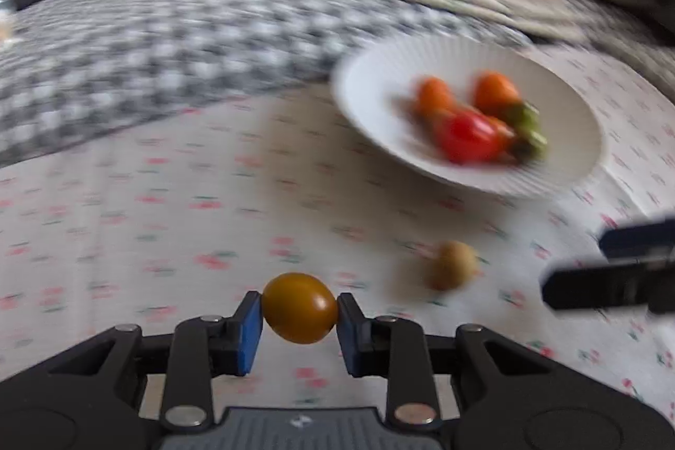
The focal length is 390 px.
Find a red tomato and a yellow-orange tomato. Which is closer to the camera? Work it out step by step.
Red tomato: at (466, 137), depth ≈ 22.9 cm
Yellow-orange tomato: at (300, 310), depth ≈ 13.7 cm
Comparison: 13.7 < 22.9
Closer: yellow-orange tomato
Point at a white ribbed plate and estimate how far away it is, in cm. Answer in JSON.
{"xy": [373, 85], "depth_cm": 29.6}
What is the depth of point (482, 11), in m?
0.378
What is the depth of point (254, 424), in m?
0.059
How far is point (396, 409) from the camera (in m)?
0.063
